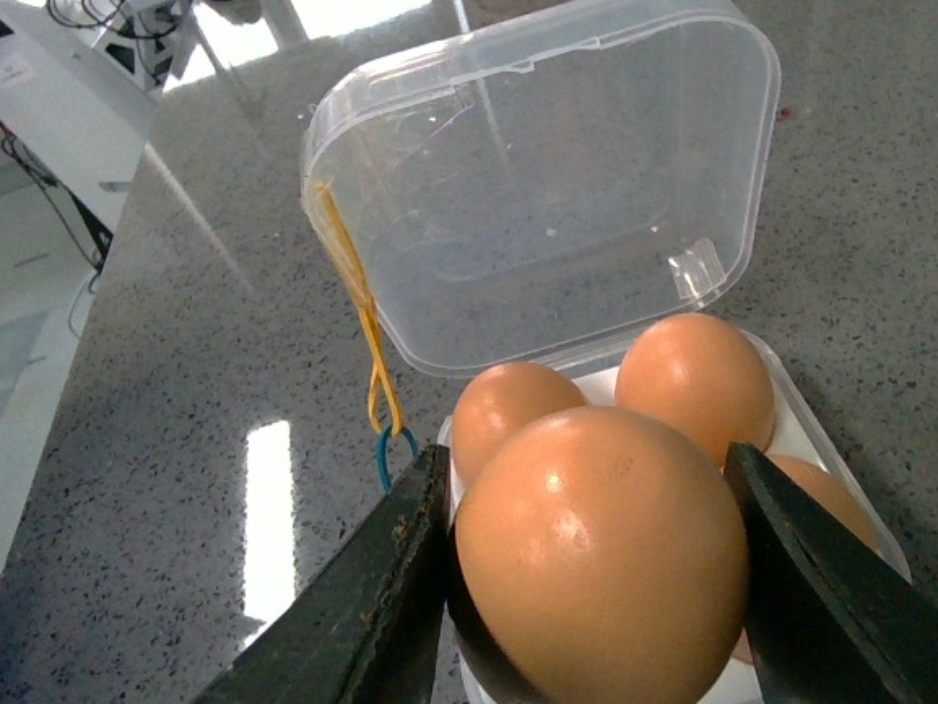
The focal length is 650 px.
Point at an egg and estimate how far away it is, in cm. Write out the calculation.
Pixel: (602, 542)
Edge pixels: (457, 555), (746, 555)
Span in pixels = 746 − 457 = 289 px
Physical span ≈ 3.6 cm
Distance = focal length × physical span ÷ span in pixels = 650 × 3.6 ÷ 289 = 8.1 cm
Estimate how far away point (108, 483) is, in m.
0.25
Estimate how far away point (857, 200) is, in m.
0.27
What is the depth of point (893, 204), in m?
0.26
